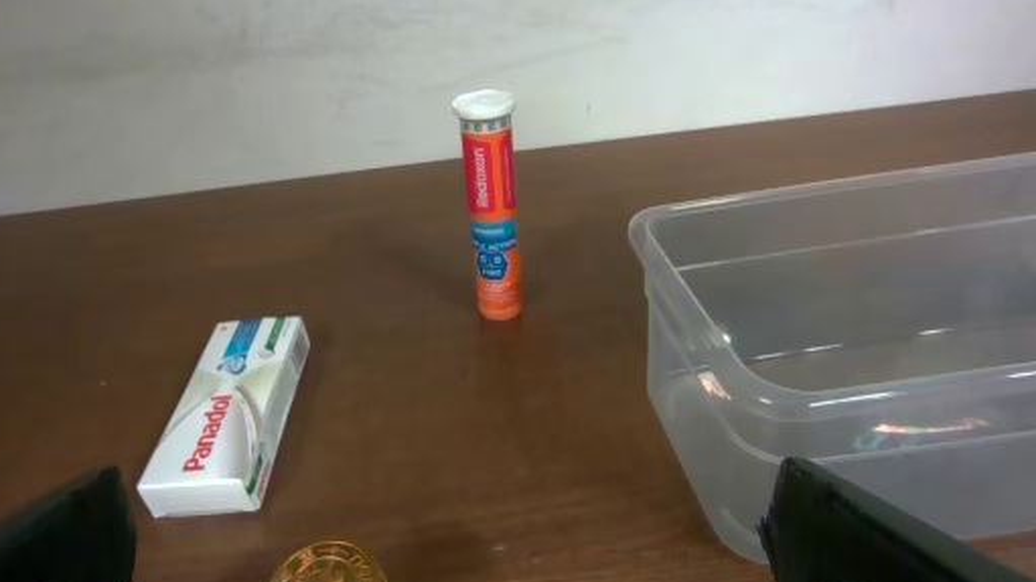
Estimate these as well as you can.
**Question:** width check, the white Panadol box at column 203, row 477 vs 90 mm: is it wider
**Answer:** No

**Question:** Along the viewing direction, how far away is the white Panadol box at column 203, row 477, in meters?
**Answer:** 0.291 m

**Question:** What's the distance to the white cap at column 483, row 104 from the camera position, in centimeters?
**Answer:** 34.0 cm

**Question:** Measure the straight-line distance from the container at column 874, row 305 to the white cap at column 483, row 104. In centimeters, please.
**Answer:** 22.8 cm

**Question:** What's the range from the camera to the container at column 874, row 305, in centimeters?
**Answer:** 33.8 cm

